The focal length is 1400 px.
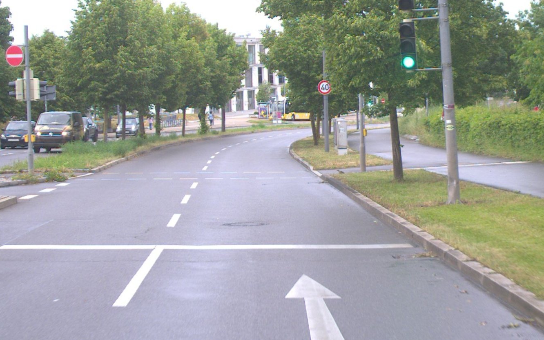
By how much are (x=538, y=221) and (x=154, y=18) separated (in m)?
51.9

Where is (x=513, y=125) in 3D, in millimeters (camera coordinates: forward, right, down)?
(44988, 7778, -1416)

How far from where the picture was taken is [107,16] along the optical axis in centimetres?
5991

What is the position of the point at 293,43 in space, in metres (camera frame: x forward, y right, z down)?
(66.53, 1.04, -5.98)

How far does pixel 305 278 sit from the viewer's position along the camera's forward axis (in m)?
13.0

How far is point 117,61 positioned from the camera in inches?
2348

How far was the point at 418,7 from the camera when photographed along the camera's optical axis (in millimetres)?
28863

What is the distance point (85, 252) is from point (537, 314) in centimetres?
627

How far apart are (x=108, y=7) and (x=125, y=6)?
2.43 ft

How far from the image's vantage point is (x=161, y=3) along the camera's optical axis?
223 ft

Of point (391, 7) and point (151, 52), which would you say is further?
point (151, 52)

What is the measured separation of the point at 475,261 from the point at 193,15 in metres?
64.7

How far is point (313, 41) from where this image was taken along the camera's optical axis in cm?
6625

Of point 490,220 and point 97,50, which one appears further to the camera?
point 97,50

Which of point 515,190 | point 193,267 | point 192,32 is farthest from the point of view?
point 192,32

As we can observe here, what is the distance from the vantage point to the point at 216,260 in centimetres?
1484

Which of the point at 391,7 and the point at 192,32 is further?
the point at 192,32

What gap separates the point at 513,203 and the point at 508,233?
5.25m

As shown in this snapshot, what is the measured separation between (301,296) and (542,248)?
3712 mm

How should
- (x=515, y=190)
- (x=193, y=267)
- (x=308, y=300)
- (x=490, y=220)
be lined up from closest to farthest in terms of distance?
(x=308, y=300), (x=193, y=267), (x=490, y=220), (x=515, y=190)

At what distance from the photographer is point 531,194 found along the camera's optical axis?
22.8m

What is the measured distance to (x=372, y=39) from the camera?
28.7 metres

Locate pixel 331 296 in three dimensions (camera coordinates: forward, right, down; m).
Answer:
(11.88, 0.50, 1.07)
